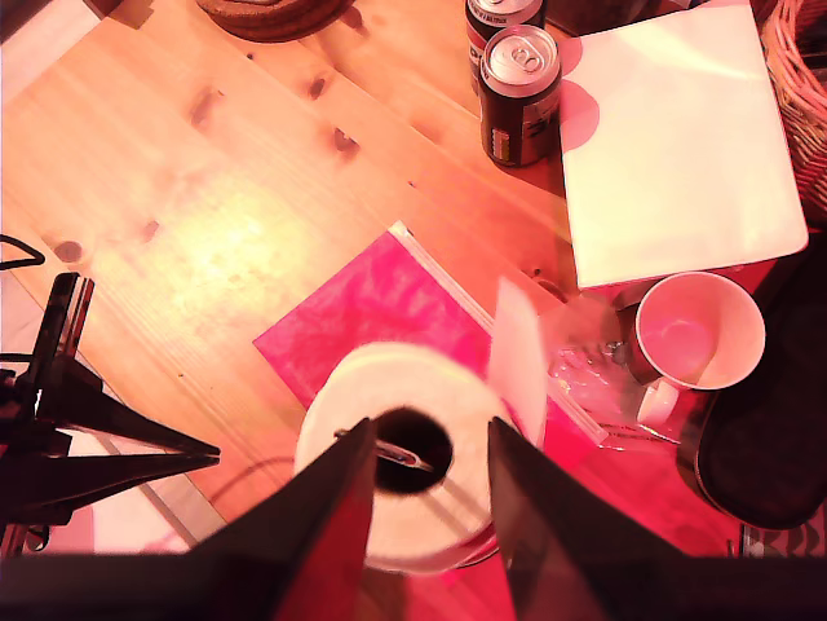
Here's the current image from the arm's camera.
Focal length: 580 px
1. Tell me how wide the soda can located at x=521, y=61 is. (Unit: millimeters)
approx. 61mm
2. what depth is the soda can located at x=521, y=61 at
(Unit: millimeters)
approx. 443mm
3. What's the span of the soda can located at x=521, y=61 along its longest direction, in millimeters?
approx. 113mm
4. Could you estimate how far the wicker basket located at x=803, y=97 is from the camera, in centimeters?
approx. 40.0cm
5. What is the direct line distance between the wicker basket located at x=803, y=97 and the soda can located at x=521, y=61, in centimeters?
approx. 19.5cm
